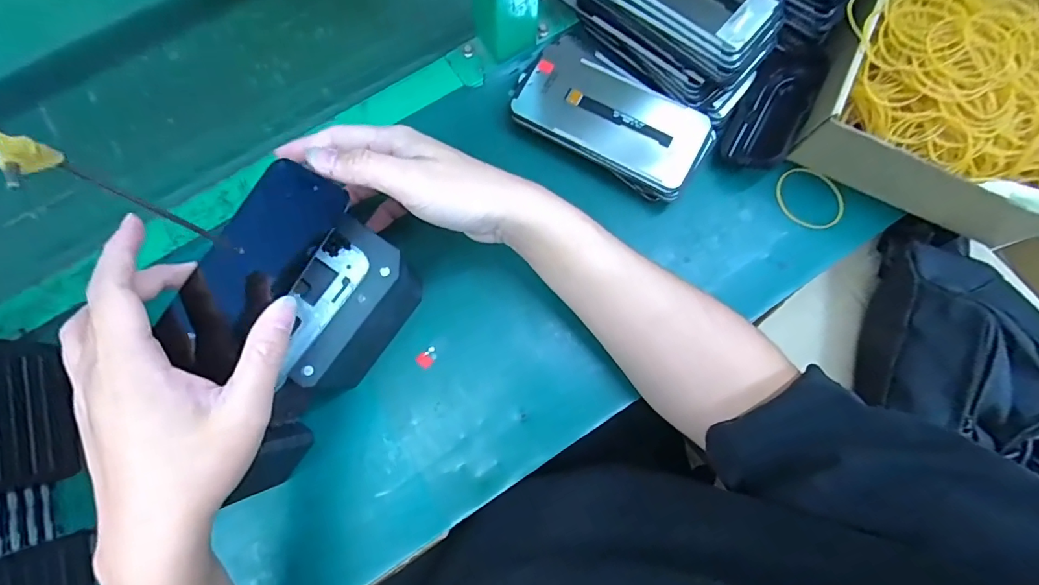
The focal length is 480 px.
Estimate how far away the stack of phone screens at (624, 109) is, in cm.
40.9
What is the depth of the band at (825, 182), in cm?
40.9
